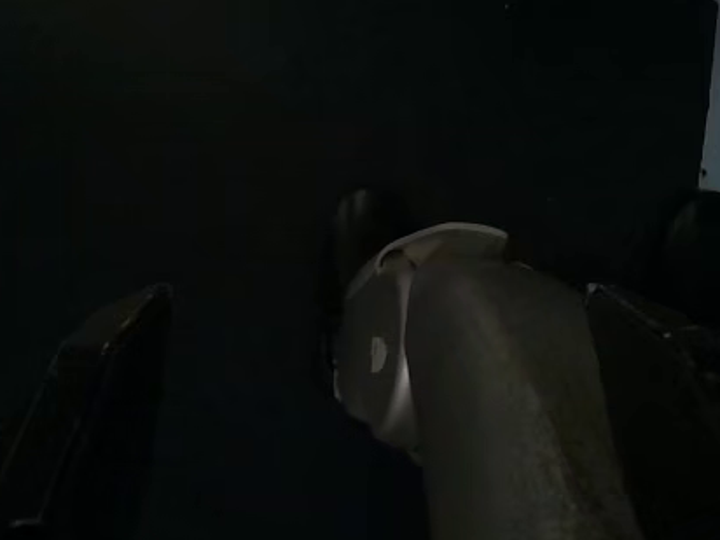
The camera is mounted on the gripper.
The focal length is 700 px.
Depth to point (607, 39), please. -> Close to 601 mm.
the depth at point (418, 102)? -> The depth is 591 mm.
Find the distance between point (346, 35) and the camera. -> 575 mm, roughly.
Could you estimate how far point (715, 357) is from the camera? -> It's about 83 mm away.
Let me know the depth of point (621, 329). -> I'd estimate 98 mm.
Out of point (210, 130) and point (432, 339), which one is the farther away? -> Point (210, 130) is further away.
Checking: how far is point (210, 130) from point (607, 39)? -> Around 349 mm.
